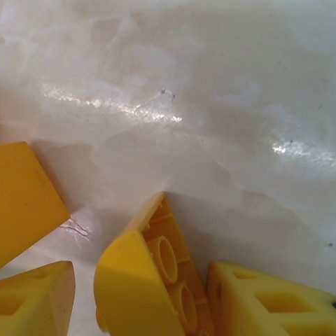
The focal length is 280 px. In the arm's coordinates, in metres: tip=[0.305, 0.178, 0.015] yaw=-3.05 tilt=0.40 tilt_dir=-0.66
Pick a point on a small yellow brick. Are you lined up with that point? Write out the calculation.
Small yellow brick: at (139, 295)
Going straight down, the gripper lands at: (141, 274)
Error right in the image ~ 0.007 m
Error up in the image ~ 0.010 m (measured in the arm's xy plane; from this camera angle, the point appears below the landing spot)
Image right, in the arm's axes = (cos(yaw), sin(yaw)) = (cos(-3.05), sin(-3.05)) = (-0.996, -0.091)
Image up, in the arm's axes = (-sin(yaw), cos(yaw)) = (0.091, -0.996)
Move = error right * image right + error up * image up = 0.007 * (-0.996, -0.091) + 0.010 * (0.091, -0.996) = (-0.006, -0.011) m
Goal = tip + move = (0.305, 0.178) + (-0.006, -0.011) = (0.299, 0.167) m
Length of the move = sqrt((-0.006)**2 + (-0.011)**2) = 0.013 m
Lined up (within 0.02 m)? 0.013 < 0.02, so yes
